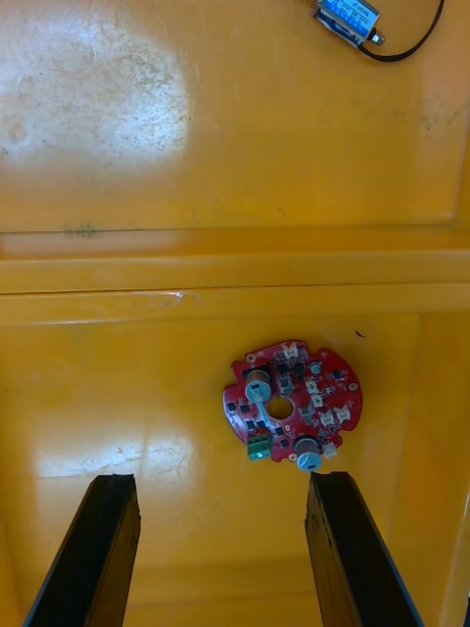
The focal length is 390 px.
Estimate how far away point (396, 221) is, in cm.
23.5
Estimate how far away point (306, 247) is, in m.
0.183
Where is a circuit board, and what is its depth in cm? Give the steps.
Pixel: (318, 397)
Endpoints: (223, 400), (361, 400)
Size in the image = 361 - 223 = 138 px
Real size ≈ 9.2 cm
Distance = focal length · real size / size in the image = 390 · 9.2 / 138 = 26.0 cm
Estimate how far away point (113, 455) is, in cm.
27.2
